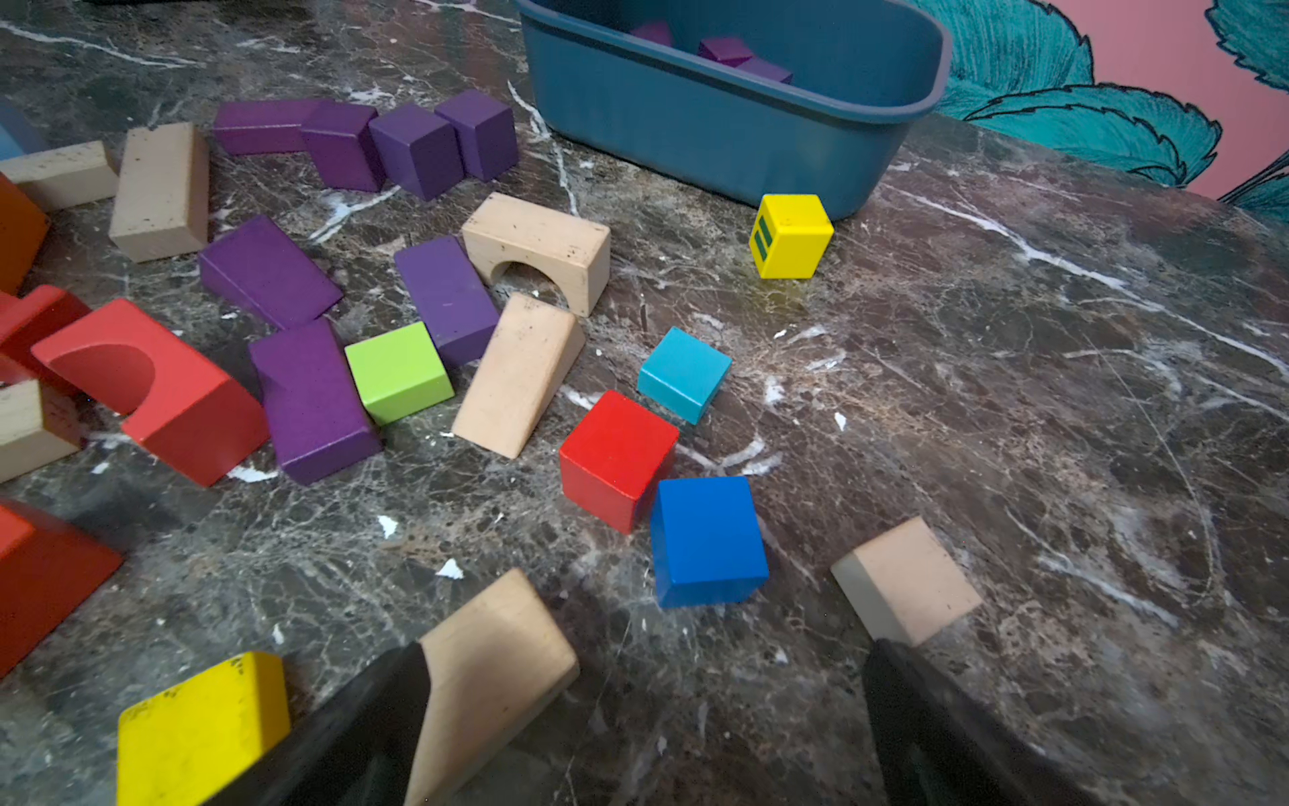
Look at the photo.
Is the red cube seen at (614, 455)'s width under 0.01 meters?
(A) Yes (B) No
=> (B)
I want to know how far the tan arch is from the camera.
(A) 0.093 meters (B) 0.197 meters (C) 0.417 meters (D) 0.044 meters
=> (B)
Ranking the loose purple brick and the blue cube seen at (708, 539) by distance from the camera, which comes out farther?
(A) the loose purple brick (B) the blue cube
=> (A)
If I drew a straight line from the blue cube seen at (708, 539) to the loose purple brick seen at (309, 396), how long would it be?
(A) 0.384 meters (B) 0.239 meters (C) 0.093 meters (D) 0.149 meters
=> (D)
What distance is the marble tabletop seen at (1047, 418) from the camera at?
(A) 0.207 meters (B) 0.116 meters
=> (A)
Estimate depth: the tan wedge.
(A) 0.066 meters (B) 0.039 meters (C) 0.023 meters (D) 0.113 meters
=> (D)
